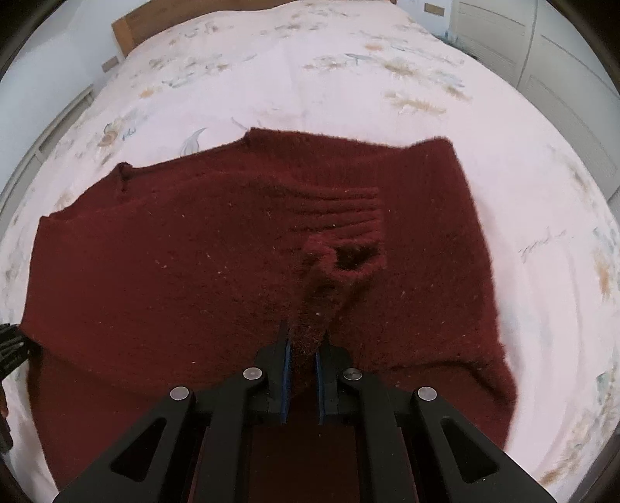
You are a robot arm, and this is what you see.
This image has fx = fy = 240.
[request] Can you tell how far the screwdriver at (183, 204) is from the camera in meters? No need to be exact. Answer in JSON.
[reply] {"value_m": null}
[request] dist the spot at (164, 343) to the spot at (473, 421) in meters? No need to be exact. Answer in JSON.
[reply] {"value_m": 0.19}
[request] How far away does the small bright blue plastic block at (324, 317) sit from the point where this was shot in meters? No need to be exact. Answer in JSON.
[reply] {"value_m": null}
